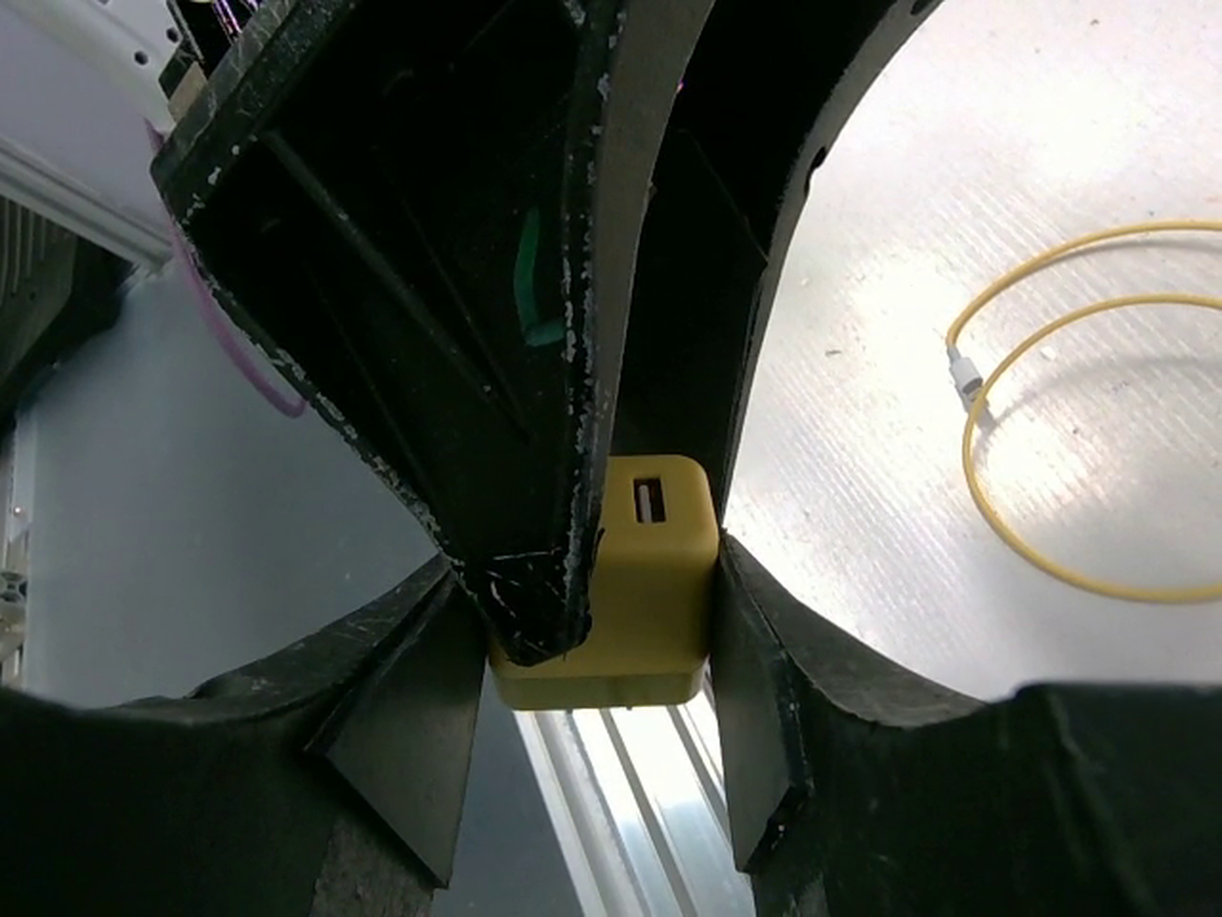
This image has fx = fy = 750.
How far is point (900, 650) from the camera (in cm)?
27.5
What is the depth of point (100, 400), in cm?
68.9
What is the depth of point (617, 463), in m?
0.134
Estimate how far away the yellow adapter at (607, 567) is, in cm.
13.5
